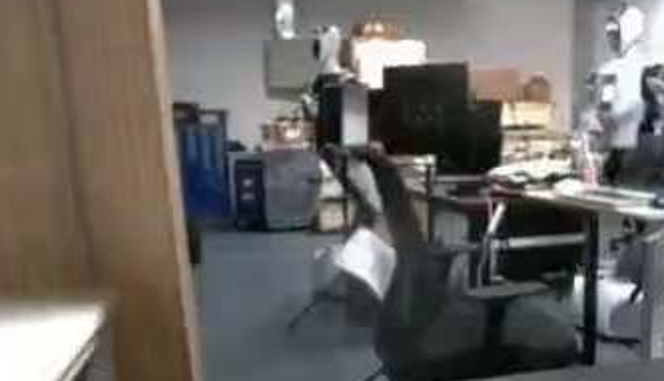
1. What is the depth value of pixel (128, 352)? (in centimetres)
The depth is 120.5 centimetres.
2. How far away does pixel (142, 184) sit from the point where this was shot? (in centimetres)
Estimated at 109.4 centimetres.
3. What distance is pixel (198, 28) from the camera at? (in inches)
276.8 inches or so.
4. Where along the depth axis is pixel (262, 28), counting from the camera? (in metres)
It's roughly 6.986 metres from the lens.
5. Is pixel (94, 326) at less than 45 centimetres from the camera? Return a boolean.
false
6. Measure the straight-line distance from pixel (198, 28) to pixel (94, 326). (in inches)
Around 250.9 inches.
